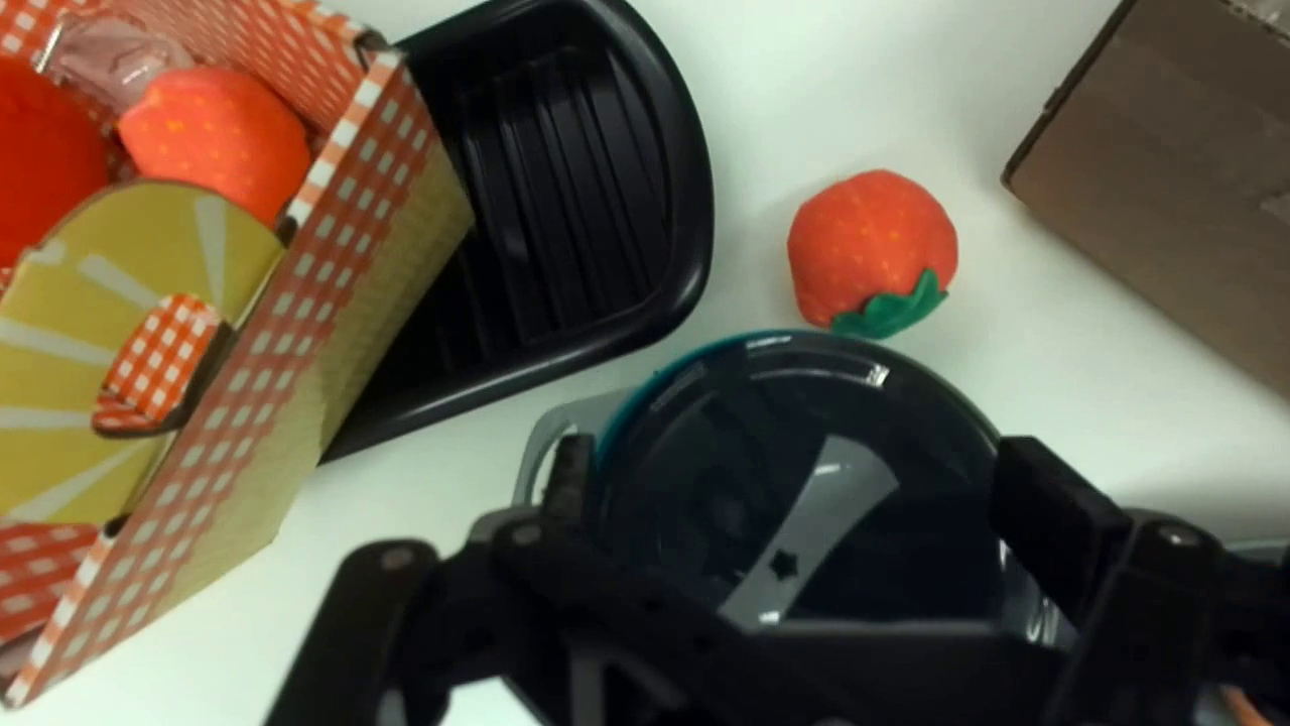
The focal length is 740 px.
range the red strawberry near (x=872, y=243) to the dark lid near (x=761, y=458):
9.0 cm.
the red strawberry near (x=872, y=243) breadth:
5.5 cm.
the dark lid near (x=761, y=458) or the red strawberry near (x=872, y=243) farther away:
The red strawberry.
